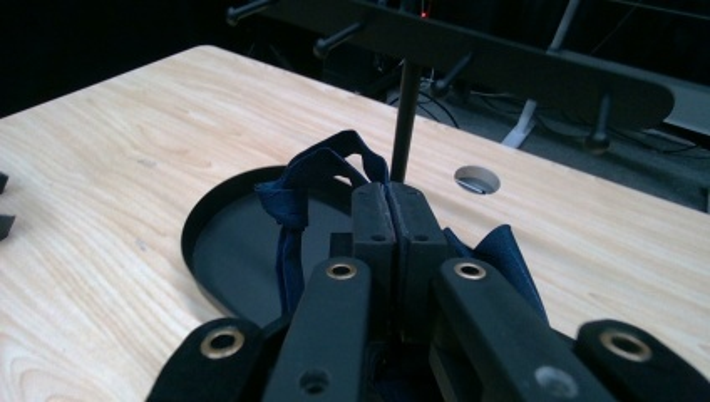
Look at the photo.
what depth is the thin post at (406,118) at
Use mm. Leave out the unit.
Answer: 236
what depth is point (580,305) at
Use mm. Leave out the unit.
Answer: 291
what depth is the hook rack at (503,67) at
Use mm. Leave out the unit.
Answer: 182
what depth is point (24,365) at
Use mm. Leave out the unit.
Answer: 246
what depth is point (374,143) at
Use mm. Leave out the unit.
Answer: 449
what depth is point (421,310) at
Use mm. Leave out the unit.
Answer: 81
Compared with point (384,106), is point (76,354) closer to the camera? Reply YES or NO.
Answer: YES
